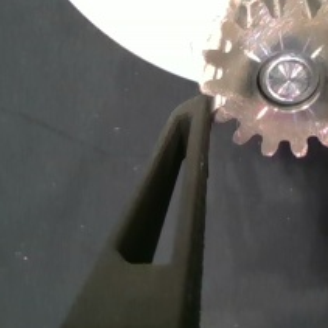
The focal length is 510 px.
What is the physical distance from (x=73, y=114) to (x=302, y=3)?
86 millimetres

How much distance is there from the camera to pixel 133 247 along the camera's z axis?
8.6cm

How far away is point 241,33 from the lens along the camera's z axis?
0.11 metres

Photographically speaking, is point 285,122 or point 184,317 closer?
point 184,317

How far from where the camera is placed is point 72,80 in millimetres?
160

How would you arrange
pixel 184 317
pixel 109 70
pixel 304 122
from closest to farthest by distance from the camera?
pixel 184 317 → pixel 304 122 → pixel 109 70

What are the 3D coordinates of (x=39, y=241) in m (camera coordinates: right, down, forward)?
(-0.045, 0.028, 0.198)

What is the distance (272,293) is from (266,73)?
11.3 centimetres

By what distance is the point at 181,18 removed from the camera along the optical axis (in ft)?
0.44

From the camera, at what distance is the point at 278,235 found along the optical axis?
18.1cm

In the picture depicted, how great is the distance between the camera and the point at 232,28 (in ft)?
0.36

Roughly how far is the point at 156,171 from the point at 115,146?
0.235 ft

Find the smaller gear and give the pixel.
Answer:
(289, 76)

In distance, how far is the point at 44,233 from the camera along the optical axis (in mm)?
195

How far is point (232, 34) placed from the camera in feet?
0.36

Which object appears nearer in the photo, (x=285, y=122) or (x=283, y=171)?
(x=285, y=122)

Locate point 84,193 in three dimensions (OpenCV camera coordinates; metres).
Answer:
(-0.027, 0.010, 0.183)
